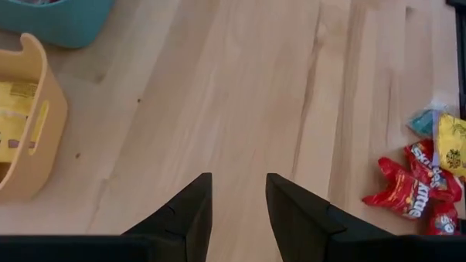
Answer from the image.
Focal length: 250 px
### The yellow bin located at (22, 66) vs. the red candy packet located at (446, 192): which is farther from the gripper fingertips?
the red candy packet

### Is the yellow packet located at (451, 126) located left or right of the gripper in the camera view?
right

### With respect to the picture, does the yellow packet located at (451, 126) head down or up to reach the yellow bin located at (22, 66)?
up

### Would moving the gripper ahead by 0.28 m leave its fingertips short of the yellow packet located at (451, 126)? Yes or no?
no

